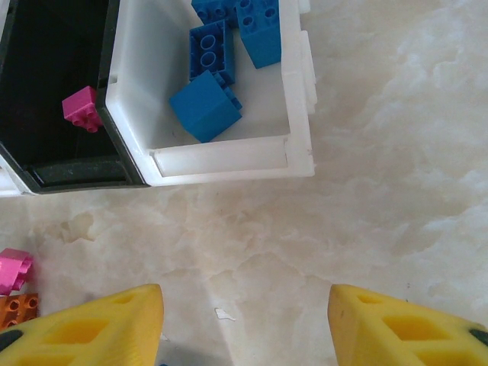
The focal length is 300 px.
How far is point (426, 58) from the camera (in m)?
0.203
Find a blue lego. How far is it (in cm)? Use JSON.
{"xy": [258, 15], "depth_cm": 20.7}
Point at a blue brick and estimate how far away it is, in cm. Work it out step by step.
Pixel: (206, 107)
Endpoints: (182, 124), (230, 89)
Size in pixels = sqrt((230 - 182)^2 + (124 - 89)^2) = 59 px
Real size: about 4.3 cm
Depth = focal length * real size / size in pixels = 300 * 4.3 / 59 = 21.9 cm
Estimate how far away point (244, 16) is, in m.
0.210
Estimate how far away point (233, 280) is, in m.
0.214
